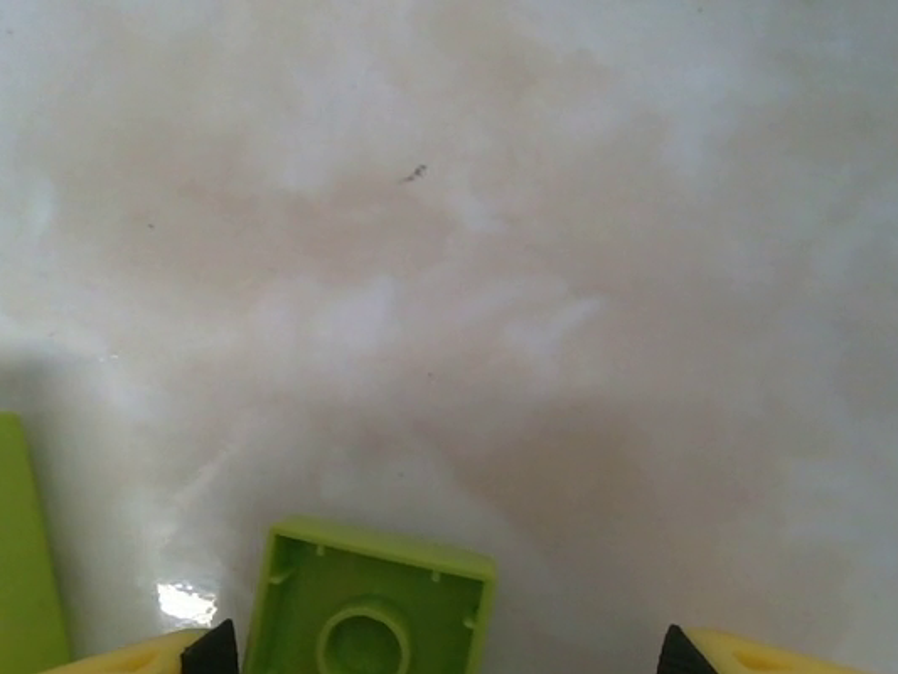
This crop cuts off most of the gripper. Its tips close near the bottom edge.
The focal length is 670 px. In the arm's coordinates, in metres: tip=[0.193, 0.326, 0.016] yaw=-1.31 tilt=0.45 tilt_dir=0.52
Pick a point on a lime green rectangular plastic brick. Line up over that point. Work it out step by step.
Lime green rectangular plastic brick: pixel (368, 631)
Going straight down, the gripper lands at: (446, 662)
Gap right in the image ≈ -0.011 m
Gap up in the image ≈ 0.005 m
Image right, in the arm's axes = (cos(yaw), sin(yaw)) = (cos(-1.31), sin(-1.31)) = (0.258, -0.966)
Image up, in the arm's axes = (-sin(yaw), cos(yaw)) = (0.966, 0.258)
Move = gap right * image right + gap up * image up = -0.011 * (0.258, -0.966) + 0.005 * (0.966, 0.258) = (0.002, 0.012) m
New position = tip + move = (0.193, 0.326) + (0.002, 0.012) = (0.195, 0.338) m
Length of the move = sqrt(0.002^2 + 0.012^2) = 0.012 m
Already lined up (within 0.02 m)? 0.012 < 0.02, so yes
